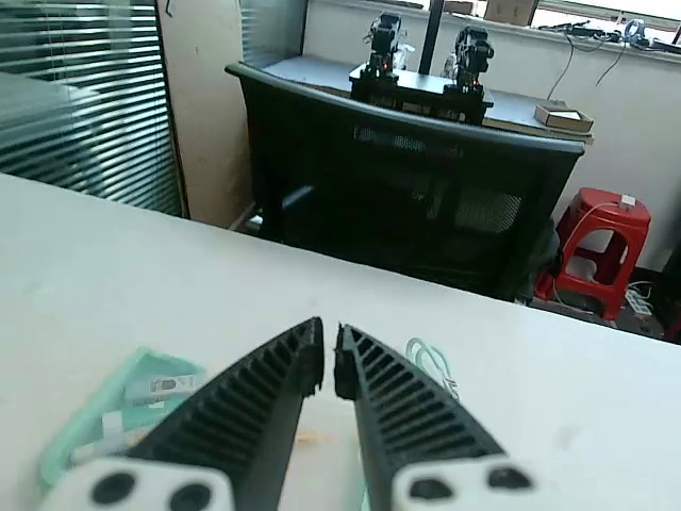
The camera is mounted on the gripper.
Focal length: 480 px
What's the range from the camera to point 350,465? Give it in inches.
14.0 inches.
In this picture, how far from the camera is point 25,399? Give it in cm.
35.9 centimeters.
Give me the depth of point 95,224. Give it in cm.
58.5 centimeters.
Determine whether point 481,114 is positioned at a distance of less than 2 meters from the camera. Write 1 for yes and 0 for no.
1
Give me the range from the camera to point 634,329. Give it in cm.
184.6 centimeters.
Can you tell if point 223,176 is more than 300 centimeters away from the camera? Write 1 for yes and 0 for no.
0
